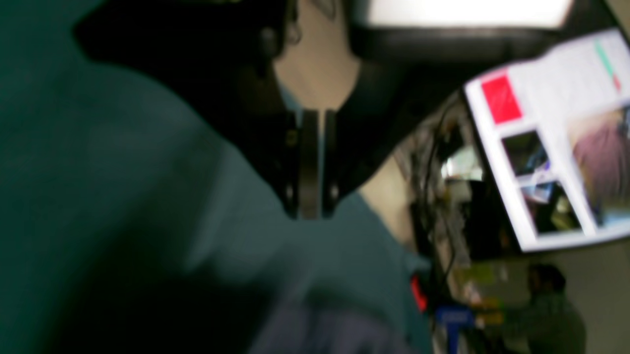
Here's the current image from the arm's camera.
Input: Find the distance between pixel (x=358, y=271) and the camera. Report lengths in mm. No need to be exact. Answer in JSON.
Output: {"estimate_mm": 324}
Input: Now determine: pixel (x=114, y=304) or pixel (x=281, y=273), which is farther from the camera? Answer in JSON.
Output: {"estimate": "pixel (x=281, y=273)"}
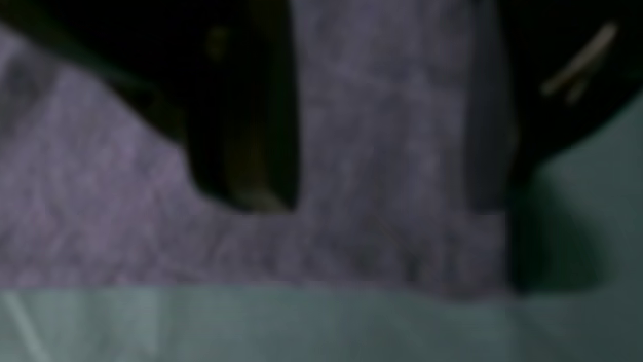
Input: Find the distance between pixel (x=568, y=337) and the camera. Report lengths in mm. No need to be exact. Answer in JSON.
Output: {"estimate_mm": 136}
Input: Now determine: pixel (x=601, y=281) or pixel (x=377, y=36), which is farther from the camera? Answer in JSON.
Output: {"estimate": "pixel (x=377, y=36)"}
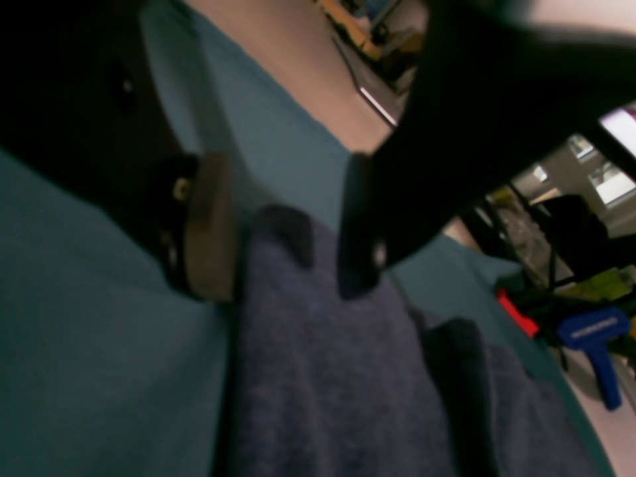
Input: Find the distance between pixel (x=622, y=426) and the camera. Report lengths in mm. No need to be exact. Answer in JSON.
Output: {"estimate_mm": 430}
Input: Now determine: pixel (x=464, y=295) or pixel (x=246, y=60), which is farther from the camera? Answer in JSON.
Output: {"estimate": "pixel (x=464, y=295)"}
